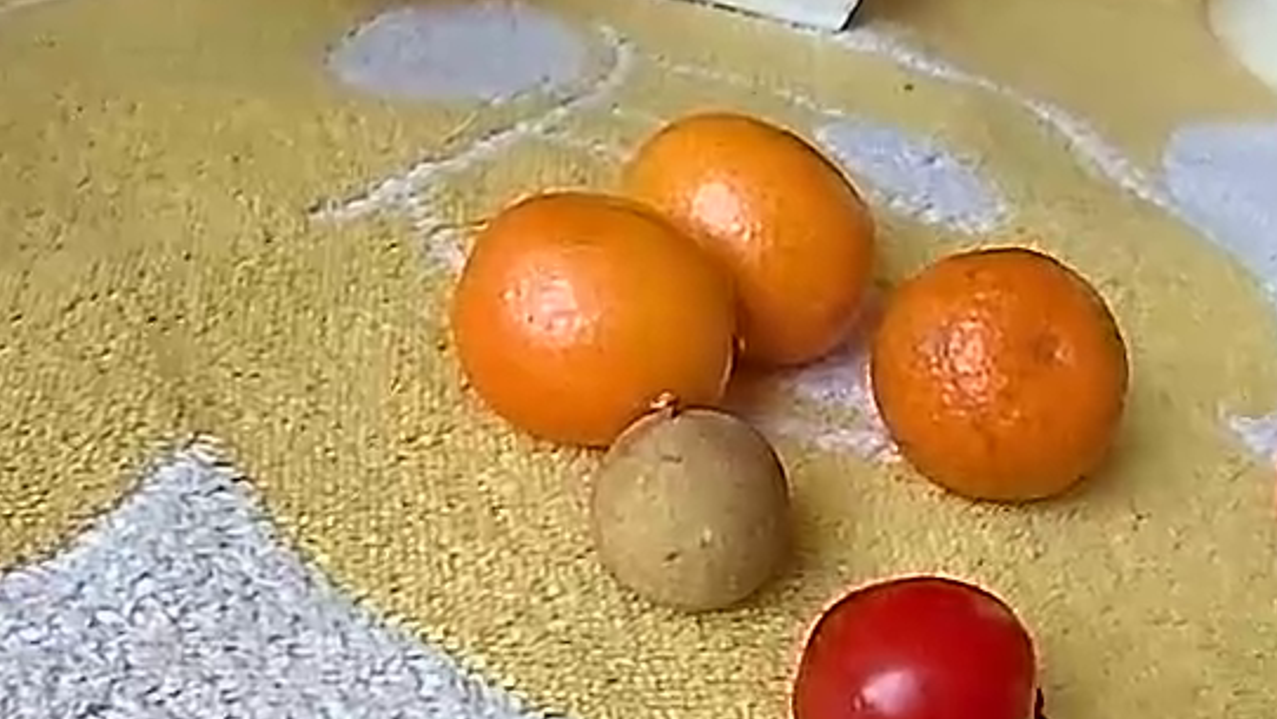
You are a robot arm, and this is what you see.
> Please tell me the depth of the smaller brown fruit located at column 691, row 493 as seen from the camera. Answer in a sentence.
The distance from the camera to the smaller brown fruit located at column 691, row 493 is 18.6 centimetres.
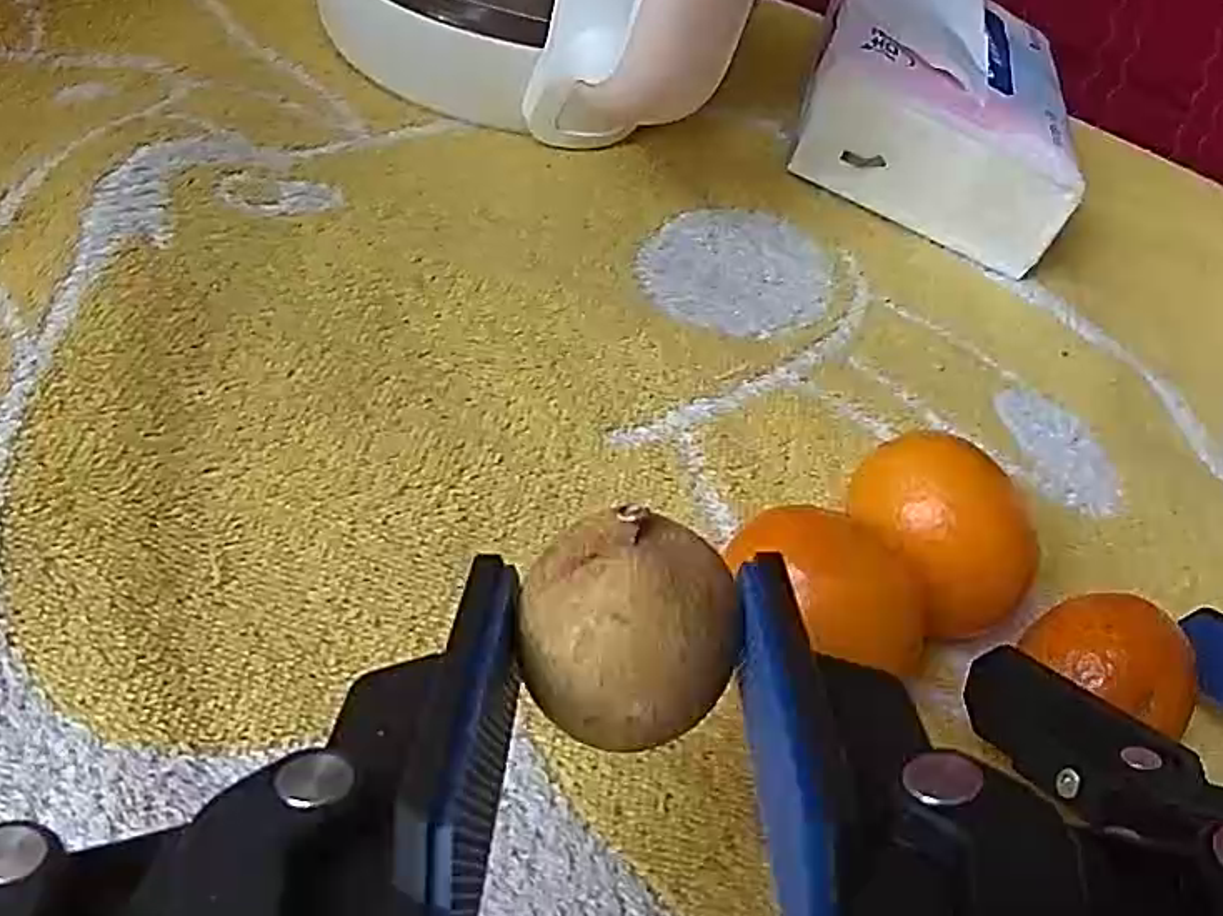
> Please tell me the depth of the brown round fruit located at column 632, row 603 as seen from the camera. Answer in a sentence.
The distance from the camera to the brown round fruit located at column 632, row 603 is 10.8 centimetres.
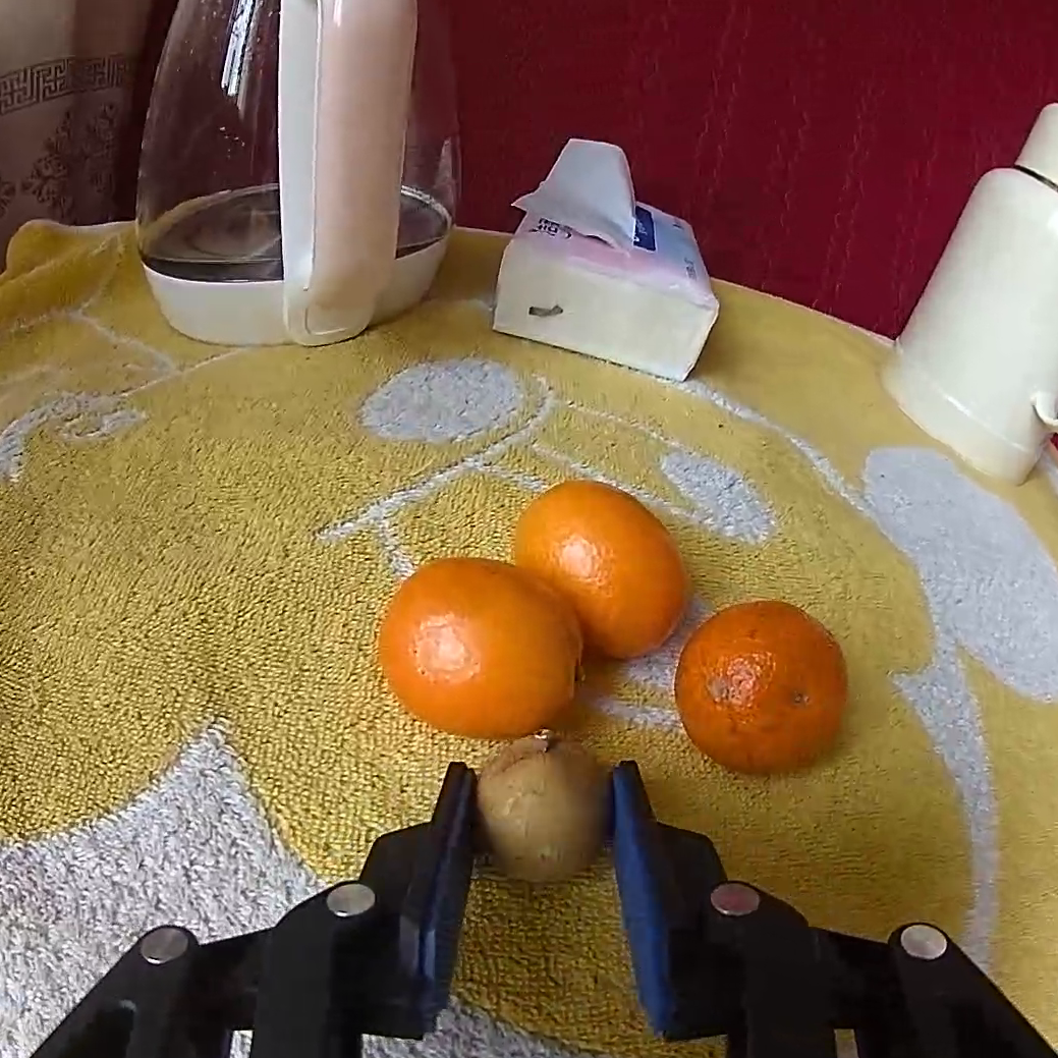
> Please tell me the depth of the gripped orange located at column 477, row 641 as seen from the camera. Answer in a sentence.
The distance from the camera to the gripped orange located at column 477, row 641 is 11.8 centimetres.
